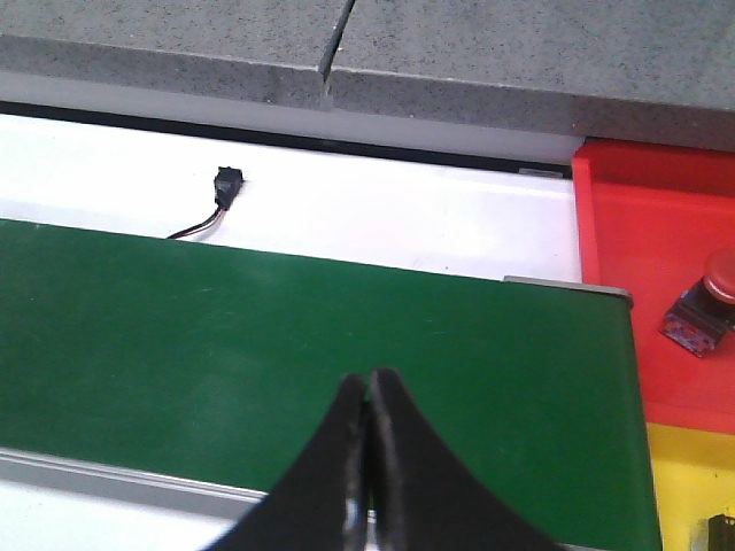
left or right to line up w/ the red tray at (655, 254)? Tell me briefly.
Hmm, right.
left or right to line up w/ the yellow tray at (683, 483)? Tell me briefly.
Hmm, right.
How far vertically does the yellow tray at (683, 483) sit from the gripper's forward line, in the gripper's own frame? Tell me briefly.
Should be 179 mm down.
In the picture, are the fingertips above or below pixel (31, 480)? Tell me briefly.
The fingertips appear above pixel (31, 480) in the picture.
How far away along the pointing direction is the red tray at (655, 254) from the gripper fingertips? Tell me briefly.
Close to 337 mm.
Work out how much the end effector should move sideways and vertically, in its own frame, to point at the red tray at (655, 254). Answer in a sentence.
You'd move 230 mm right and 85 mm down.
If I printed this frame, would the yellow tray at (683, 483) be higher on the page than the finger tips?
No.
